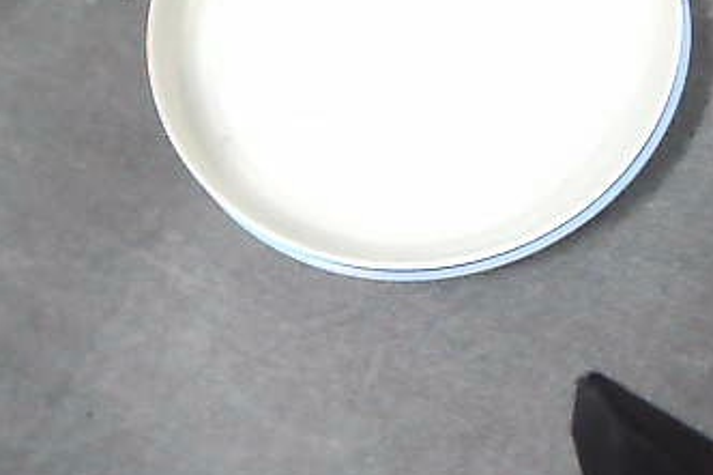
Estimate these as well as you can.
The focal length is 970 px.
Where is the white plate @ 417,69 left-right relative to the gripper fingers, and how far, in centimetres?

The arm's lateral step to align the jaws with the white plate @ 417,69 is 6 cm to the right.

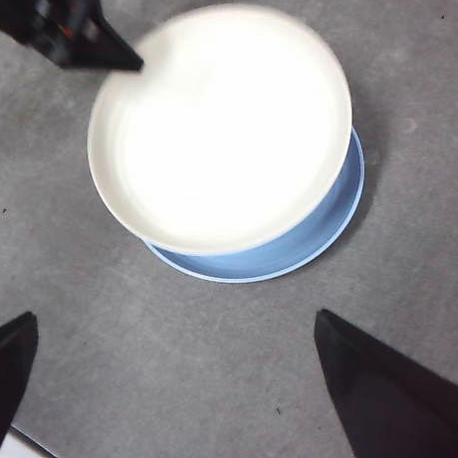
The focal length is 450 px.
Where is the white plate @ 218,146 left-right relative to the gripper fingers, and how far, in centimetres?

The arm's lateral step to align the jaws with the white plate @ 218,146 is 4 cm to the right.

